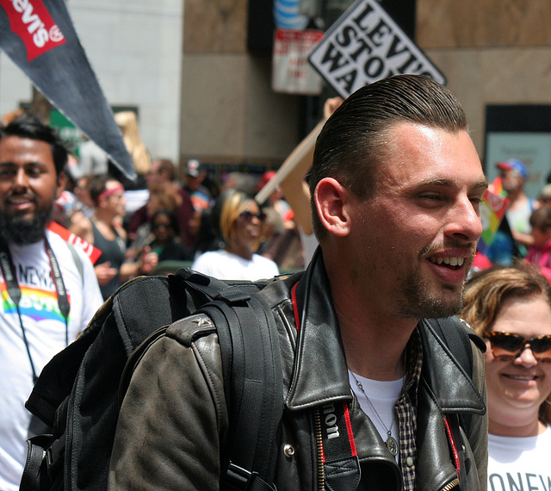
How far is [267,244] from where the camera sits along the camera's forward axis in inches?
361

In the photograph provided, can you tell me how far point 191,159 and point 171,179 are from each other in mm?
3593

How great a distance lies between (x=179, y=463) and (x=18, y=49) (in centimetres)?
238

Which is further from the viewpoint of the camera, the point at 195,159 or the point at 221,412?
the point at 195,159

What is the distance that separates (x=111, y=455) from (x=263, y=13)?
529 inches

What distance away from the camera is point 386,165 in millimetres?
1983

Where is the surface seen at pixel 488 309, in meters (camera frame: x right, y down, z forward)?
(0.86, 0.26, 3.23)

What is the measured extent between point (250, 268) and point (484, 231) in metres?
1.85

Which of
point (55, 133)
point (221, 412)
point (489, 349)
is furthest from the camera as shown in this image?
point (55, 133)

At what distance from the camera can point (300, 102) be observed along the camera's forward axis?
1623cm

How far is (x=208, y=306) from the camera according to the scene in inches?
75.1

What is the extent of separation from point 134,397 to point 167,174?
31.4 ft

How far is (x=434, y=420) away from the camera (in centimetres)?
204

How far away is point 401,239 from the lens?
1.96m

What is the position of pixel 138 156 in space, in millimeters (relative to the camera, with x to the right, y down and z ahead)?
(-2002, -1299, 11680)

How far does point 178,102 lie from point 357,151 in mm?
17721

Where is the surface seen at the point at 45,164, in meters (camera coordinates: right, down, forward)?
(-1.16, -0.41, 4.04)

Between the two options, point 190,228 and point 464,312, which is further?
point 190,228

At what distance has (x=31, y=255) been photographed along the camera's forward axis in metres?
3.75

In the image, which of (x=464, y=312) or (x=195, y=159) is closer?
(x=464, y=312)

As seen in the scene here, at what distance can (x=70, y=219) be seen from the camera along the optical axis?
682 centimetres

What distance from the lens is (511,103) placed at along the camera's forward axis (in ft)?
41.3

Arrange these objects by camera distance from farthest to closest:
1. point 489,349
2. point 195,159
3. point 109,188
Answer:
point 195,159
point 109,188
point 489,349
